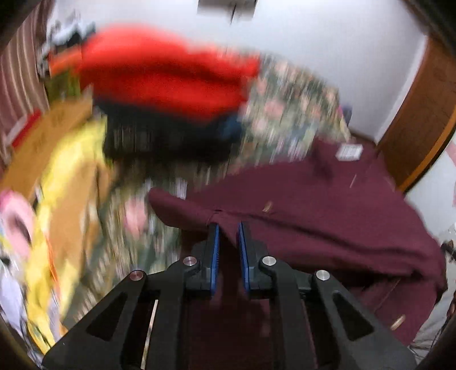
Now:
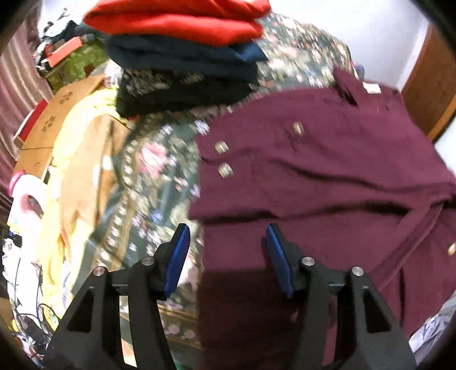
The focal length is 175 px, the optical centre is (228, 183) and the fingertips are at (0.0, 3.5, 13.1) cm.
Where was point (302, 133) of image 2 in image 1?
[272, 211]
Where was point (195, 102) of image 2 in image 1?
[177, 155]
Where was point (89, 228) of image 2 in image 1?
[76, 270]
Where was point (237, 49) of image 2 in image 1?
[217, 121]
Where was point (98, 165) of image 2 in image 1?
[84, 210]
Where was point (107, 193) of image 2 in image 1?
[93, 239]
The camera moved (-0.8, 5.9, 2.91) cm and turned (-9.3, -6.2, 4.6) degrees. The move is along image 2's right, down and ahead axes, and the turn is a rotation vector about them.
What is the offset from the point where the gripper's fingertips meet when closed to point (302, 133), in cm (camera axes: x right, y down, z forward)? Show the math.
In image 1: (272, 211)
Lens distortion: too large to triangulate
Depth by eye ≈ 17.0 cm
Right of the camera ≈ 8.0 cm
Down from the camera ≈ -5.3 cm
Offset = (right, down, depth) - fingertips = (8.0, -5.3, 17.0) - (0.0, 3.5, 13.1) = (8.0, -8.8, 3.9) cm
Between the fingers? no
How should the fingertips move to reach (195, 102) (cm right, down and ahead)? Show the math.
In image 1: (177, 155)
Lens distortion: too large to triangulate
Depth by eye ≈ 28.2 cm
Right of the camera ≈ -5.9 cm
Down from the camera ≈ -14.3 cm
Offset = (right, down, depth) - fingertips = (-5.9, -14.3, 28.2) - (0.0, 3.5, 13.1) = (-5.9, -17.8, 15.1) cm
Between the fingers? no
